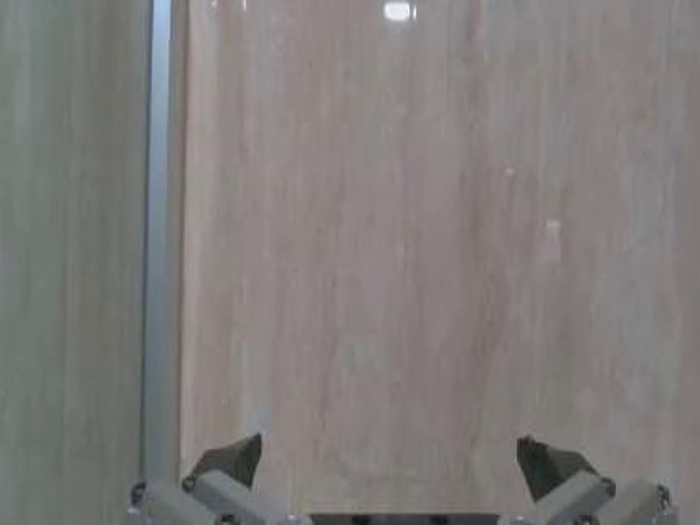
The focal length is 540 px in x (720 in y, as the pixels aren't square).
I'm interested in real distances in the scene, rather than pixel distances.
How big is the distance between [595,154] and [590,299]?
125mm

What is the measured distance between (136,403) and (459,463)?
367 mm

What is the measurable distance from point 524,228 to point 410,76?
18.7cm

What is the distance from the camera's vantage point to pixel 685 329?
57.7 centimetres

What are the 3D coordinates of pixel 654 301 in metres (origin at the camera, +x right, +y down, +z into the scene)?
(0.337, 0.033, 0.580)

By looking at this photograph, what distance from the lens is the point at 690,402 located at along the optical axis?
570 millimetres

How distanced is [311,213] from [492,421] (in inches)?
10.67

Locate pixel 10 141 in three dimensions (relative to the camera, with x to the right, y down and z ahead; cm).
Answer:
(-39.3, -10.5, 63.2)

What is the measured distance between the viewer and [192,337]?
0.619 metres

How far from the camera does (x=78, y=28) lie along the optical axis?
0.630 metres

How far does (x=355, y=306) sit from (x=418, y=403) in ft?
0.352

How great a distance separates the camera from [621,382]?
22.72 inches

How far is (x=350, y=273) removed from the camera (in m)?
0.610

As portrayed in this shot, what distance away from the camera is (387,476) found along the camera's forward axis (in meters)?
0.587

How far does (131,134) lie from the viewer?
62.0 cm

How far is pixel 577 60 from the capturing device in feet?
2.015

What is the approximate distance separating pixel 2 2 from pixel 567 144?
0.675 m

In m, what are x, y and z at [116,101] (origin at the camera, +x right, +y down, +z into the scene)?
(-0.269, -0.138, 0.626)
